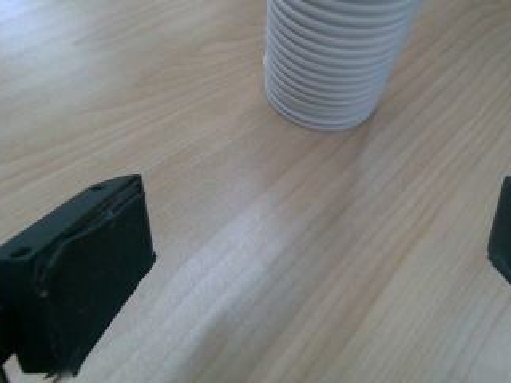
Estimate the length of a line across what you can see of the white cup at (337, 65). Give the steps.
Real size ≈ 6.8 cm
Endpoints: (265, 65), (393, 65)
Size in pixels = 393 − 265 = 128 px
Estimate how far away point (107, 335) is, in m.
0.136
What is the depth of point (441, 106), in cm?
22.4
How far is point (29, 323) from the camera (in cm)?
5.8
